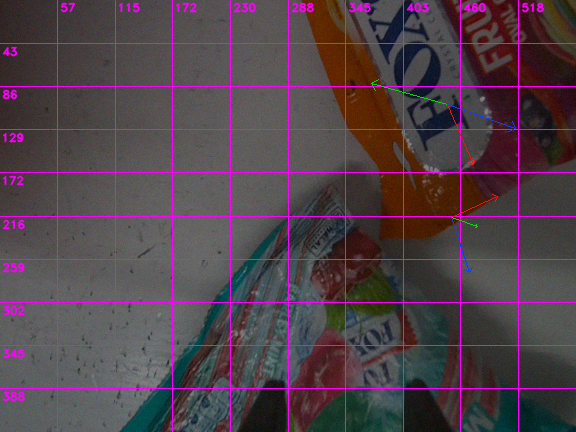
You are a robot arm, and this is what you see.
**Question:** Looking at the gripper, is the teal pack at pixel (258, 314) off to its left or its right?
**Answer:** Left for the teal pack at pixel (258, 314).

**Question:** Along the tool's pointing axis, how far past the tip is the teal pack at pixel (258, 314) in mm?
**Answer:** 61 millimeters more.

